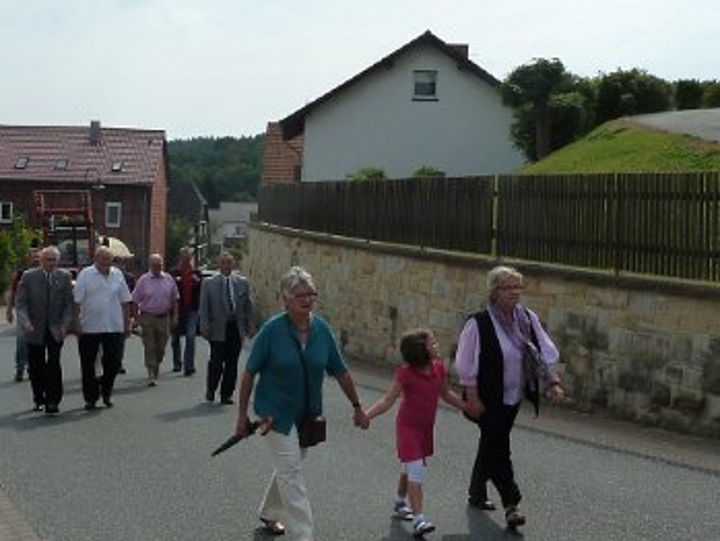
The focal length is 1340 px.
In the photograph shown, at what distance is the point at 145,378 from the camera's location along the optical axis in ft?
56.3

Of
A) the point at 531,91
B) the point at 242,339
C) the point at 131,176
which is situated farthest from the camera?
the point at 131,176

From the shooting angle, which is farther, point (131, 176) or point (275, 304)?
point (131, 176)

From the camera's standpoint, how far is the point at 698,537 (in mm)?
7563

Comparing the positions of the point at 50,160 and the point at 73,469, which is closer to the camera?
the point at 73,469

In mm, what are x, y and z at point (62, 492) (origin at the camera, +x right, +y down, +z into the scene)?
(-1987, 1483, 8894)

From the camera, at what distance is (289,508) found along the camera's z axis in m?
7.06

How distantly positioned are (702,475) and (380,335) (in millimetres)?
11015

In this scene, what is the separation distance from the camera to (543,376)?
8.04m

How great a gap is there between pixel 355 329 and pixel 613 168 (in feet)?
24.4

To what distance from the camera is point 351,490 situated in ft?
29.5

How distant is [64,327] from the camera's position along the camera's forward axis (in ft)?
43.5

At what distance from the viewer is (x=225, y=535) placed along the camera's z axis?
7.55m

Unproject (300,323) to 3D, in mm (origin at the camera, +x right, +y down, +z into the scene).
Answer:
(-338, 295, 7533)

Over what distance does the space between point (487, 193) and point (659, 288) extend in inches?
191

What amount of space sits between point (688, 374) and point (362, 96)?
4011 cm

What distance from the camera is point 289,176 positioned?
60405mm

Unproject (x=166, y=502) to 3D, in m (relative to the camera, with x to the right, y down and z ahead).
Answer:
(-1.23, 1.47, 8.50)

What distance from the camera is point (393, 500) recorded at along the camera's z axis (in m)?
8.63

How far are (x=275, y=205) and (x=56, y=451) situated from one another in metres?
23.2

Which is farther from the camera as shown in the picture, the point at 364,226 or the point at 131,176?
the point at 131,176

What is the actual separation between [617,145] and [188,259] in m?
14.1

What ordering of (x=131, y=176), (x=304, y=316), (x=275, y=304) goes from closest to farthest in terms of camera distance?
(x=304, y=316)
(x=275, y=304)
(x=131, y=176)
